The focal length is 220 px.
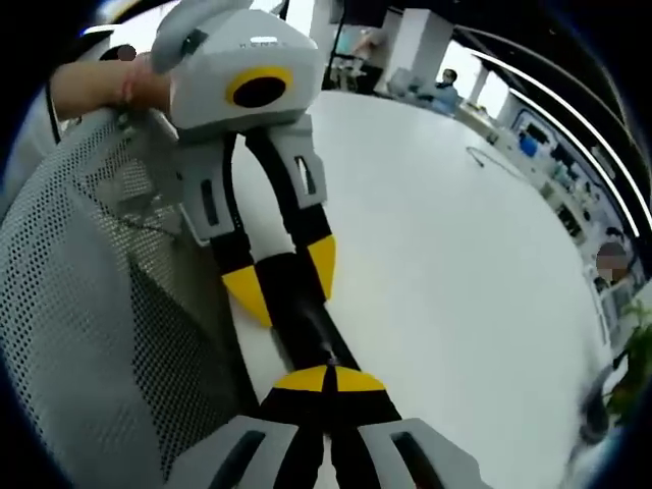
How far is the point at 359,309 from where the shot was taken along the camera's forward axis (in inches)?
6.47

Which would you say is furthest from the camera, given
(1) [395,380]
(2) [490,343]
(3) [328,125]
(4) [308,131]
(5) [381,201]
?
(3) [328,125]

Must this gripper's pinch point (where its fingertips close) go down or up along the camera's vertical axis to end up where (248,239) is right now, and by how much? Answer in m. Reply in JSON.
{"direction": "up", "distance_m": 0.067}

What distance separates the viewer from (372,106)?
51.7cm

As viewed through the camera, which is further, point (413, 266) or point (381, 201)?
point (381, 201)

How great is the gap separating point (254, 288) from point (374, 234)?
13.4 centimetres

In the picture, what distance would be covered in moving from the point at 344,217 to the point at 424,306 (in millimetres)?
116

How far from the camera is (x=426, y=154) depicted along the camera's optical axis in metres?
0.36

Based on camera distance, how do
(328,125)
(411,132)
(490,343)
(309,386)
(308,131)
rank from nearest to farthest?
(309,386), (308,131), (490,343), (328,125), (411,132)

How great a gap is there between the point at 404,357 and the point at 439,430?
0.07 meters

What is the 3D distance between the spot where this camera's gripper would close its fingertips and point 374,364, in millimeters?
33

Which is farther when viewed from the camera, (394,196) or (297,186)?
(394,196)

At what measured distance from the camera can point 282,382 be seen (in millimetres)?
78

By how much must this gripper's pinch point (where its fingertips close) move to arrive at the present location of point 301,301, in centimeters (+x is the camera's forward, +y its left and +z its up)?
(1.1, 2.8, 2.9)

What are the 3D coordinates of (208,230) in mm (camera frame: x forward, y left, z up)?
(102, 64, 16)

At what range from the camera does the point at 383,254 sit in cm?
19.8

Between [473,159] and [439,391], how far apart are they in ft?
1.92

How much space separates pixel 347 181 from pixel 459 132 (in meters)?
0.72

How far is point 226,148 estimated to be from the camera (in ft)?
0.33

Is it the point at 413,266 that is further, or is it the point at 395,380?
the point at 413,266

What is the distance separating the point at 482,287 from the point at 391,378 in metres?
0.15

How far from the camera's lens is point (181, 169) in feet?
0.29

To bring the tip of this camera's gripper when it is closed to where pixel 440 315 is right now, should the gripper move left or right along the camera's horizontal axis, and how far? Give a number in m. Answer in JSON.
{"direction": "right", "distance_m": 0.091}

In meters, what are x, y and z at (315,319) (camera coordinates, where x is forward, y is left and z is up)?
(0.133, 0.007, -0.037)

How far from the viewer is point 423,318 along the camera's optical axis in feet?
0.55

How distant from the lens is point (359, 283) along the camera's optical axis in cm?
17.7

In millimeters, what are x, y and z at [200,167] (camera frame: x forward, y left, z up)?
(93, 68, 50)
